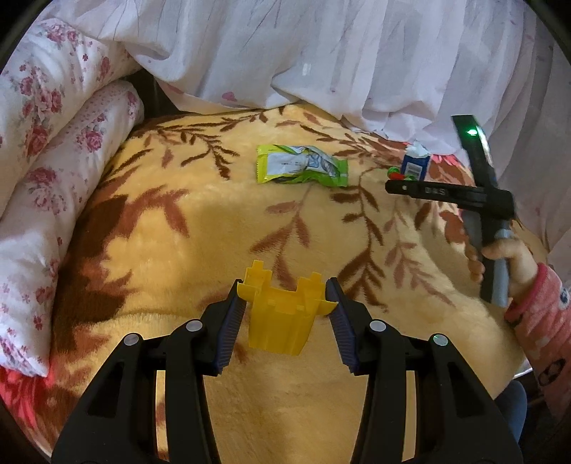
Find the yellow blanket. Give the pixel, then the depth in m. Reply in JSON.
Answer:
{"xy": [178, 257], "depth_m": 0.202}

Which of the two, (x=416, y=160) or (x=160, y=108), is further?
(x=160, y=108)

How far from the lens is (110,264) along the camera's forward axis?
0.179 m

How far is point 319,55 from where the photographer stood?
0.350 metres

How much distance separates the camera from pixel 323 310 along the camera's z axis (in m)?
0.095

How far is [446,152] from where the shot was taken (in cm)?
51.5

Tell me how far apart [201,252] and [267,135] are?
0.275m

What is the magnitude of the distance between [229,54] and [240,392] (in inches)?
19.57

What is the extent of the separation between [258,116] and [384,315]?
455 millimetres

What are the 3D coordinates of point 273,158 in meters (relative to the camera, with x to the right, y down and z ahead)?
(-0.017, -0.091, 0.260)

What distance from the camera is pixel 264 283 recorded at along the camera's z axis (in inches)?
4.03

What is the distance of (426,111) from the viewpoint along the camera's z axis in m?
0.414

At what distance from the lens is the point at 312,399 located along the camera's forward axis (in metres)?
0.118

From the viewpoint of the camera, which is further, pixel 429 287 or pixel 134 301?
pixel 429 287

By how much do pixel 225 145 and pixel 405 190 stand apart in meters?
0.288

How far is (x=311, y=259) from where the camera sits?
0.223m

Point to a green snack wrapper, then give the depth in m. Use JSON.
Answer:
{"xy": [302, 169], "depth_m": 0.278}

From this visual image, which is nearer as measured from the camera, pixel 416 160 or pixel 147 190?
pixel 147 190

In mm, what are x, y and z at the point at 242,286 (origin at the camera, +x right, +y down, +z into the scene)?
(-20, 25, 97)
